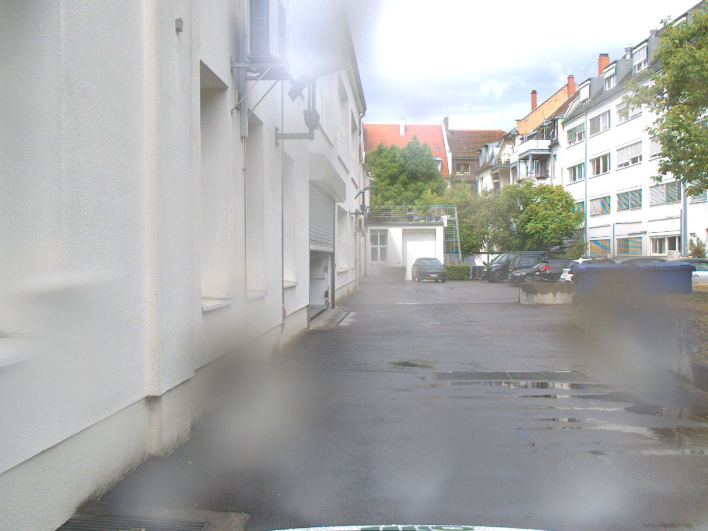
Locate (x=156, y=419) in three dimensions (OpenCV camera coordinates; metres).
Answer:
(-1.48, 1.10, 5.44)

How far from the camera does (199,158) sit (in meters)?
6.69

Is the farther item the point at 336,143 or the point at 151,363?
the point at 336,143

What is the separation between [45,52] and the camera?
4015mm

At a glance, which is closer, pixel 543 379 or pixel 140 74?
pixel 140 74

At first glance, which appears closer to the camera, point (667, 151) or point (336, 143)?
point (667, 151)

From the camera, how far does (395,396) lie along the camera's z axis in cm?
834

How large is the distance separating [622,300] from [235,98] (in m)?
8.10

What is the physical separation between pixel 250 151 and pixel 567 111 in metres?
57.6

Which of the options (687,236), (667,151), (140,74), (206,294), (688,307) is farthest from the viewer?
(687,236)

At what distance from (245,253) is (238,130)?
4.56ft

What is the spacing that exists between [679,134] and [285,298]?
22.4 ft

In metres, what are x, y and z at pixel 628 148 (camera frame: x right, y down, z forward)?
(19.08, -7.76, 49.10)

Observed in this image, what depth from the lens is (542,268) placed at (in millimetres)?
34999

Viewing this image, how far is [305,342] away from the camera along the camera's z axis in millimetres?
13669

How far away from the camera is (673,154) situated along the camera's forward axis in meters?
12.5

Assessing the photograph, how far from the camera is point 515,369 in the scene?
1040 centimetres

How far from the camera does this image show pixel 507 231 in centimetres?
5793

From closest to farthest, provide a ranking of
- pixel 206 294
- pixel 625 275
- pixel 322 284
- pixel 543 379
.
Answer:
pixel 206 294, pixel 543 379, pixel 625 275, pixel 322 284

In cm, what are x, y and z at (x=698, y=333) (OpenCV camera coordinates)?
(463, 87, 945)

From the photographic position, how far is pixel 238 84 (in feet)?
27.5

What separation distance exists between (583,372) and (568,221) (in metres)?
45.9

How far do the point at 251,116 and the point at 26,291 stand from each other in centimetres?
577
